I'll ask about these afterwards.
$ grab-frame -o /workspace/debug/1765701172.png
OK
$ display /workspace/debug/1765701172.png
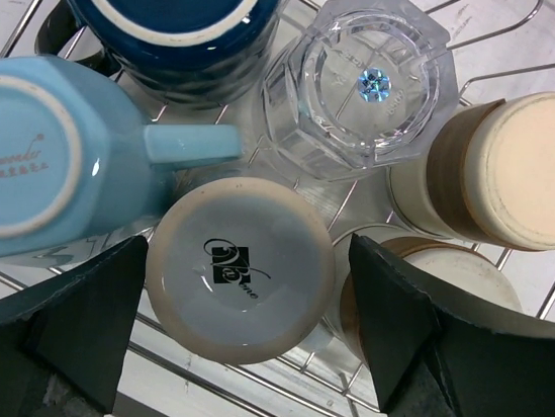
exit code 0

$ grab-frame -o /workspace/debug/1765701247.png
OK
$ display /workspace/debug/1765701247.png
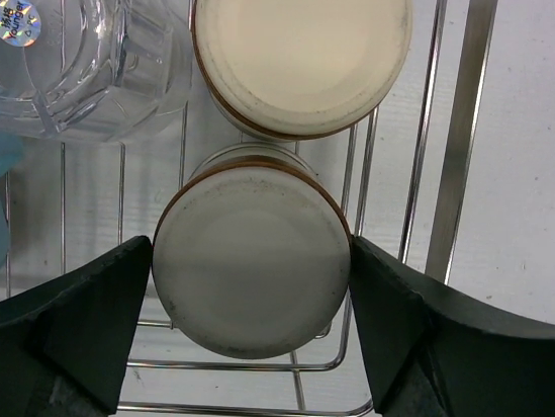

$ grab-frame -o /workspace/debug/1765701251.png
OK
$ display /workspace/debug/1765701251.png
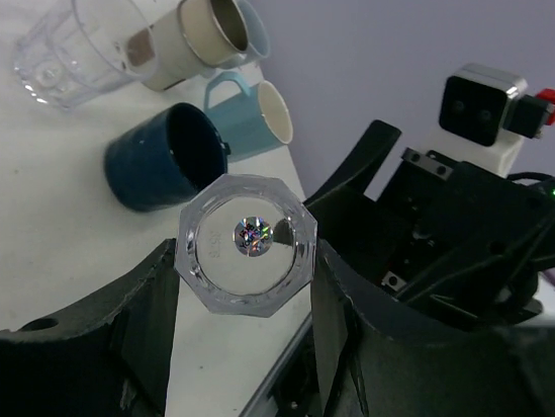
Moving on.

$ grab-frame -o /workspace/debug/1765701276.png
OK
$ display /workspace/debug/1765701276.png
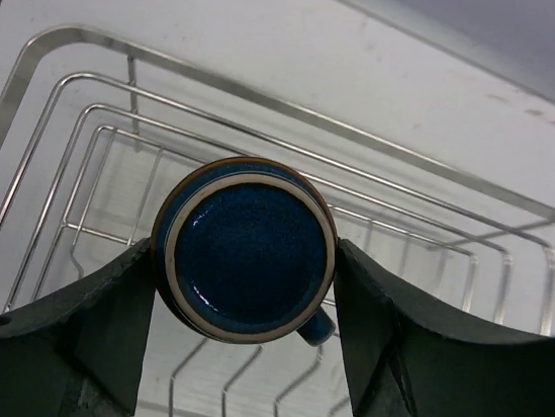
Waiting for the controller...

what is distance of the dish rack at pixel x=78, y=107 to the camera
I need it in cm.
25.9 cm
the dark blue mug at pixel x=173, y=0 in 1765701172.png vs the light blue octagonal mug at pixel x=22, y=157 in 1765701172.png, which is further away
the dark blue mug
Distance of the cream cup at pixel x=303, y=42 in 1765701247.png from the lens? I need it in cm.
11.7 cm
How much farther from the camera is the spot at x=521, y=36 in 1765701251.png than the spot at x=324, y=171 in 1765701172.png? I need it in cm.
47.5 cm
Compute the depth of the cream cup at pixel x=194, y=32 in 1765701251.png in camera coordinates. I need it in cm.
39.5 cm
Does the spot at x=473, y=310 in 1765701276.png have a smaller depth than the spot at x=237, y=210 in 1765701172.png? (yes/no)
no
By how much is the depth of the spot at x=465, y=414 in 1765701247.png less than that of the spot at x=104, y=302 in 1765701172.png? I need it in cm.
6.0 cm
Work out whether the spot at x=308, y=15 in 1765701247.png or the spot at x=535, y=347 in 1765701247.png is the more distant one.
the spot at x=308, y=15 in 1765701247.png
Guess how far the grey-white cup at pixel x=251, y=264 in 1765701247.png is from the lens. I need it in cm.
12.6 cm
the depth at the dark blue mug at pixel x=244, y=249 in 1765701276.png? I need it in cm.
12.0 cm
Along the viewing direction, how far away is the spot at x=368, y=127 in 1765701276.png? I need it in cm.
31.1 cm
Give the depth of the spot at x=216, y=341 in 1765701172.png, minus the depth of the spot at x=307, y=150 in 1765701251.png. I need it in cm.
-69.2 cm
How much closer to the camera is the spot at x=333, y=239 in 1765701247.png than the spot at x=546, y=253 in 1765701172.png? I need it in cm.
15.8 cm
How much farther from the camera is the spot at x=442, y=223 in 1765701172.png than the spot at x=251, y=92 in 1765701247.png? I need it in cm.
7.7 cm
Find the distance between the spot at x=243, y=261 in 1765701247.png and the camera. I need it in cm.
12.6 cm
